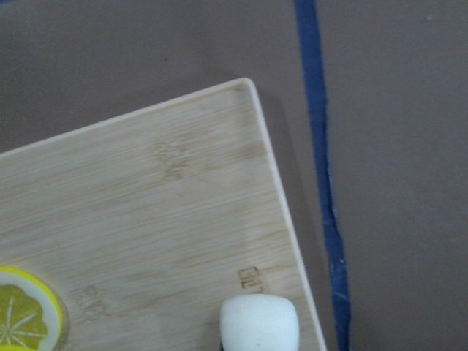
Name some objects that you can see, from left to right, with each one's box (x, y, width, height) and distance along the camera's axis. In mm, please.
- yellow lemon slice: [0, 267, 63, 84], 168 mm
- wooden tray: [0, 79, 325, 272], 161 mm

